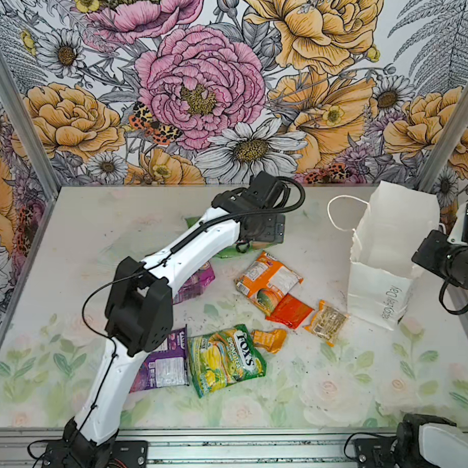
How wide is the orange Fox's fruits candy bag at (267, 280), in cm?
11.9
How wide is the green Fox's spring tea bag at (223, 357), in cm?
15.6
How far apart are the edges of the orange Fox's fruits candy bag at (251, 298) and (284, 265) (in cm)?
12.6
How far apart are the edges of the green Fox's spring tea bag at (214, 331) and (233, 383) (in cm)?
11.9
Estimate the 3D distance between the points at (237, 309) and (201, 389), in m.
0.210
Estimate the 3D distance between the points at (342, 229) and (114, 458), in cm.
65.2
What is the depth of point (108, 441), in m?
0.664
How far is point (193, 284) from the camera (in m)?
0.961
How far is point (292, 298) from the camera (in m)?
0.976
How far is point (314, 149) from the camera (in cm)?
116.6
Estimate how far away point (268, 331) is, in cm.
92.2
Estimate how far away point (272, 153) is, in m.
1.175
